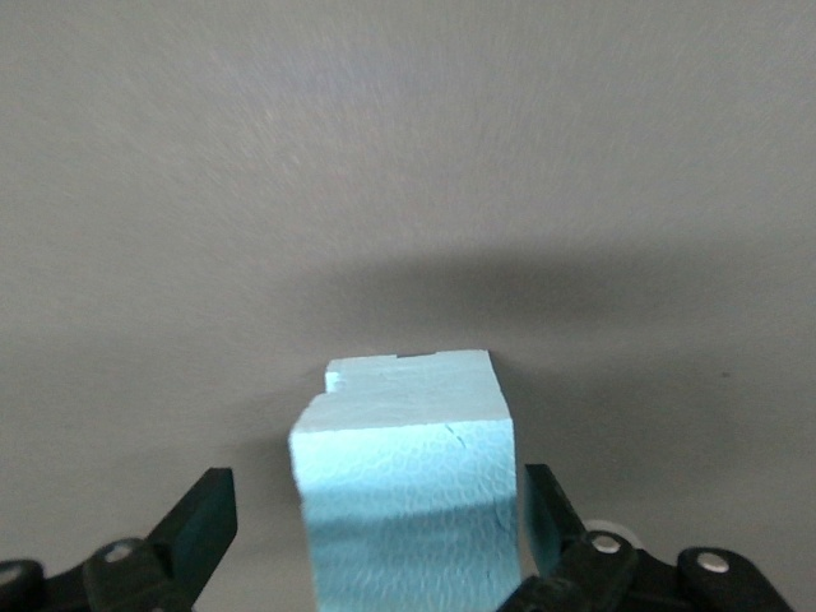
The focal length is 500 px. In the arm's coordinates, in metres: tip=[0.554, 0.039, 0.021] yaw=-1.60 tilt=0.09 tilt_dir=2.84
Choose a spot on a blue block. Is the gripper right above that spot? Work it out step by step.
Blue block: at (408, 490)
Going straight down, the gripper lands at: (380, 498)
Error right in the picture: about 0.011 m
Error up in the picture: about 0.023 m
Picture right, in the arm's axes = (cos(yaw), sin(yaw)) = (cos(-1.60), sin(-1.60)) = (-0.029, -1.000)
Picture up, in the arm's axes = (-sin(yaw), cos(yaw)) = (1.000, -0.029)
Move = error right * picture right + error up * picture up = 0.011 * (-0.029, -1.000) + 0.023 * (1.000, -0.029) = (0.023, -0.012) m
Target = tip + move = (0.554, 0.039) + (0.023, -0.012) = (0.577, 0.027) m
Distance to move = sqrt(0.023^2 + (-0.012)^2) = 0.026 m
Lined up (within 0.02 m)? 0.026 >= 0.02, so no
